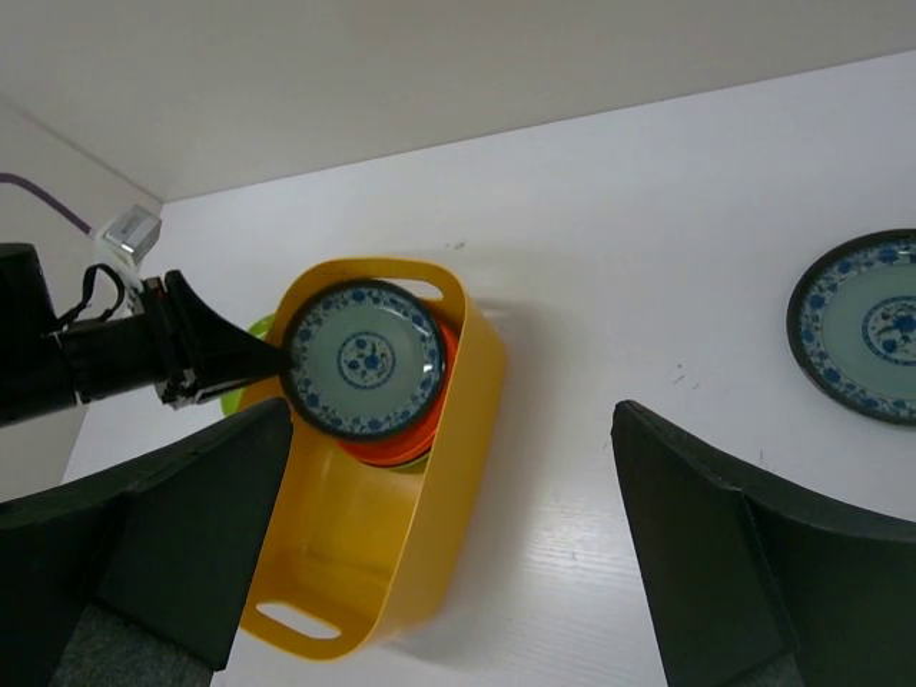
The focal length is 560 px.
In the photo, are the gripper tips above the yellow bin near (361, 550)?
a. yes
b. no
a
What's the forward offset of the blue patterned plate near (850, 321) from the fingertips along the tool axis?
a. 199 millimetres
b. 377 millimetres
a
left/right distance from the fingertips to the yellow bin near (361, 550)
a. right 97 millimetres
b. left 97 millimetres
b
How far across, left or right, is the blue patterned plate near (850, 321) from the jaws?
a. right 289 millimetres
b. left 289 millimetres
a
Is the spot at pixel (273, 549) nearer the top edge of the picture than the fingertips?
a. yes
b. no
b
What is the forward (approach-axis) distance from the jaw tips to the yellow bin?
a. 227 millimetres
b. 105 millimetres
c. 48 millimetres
b
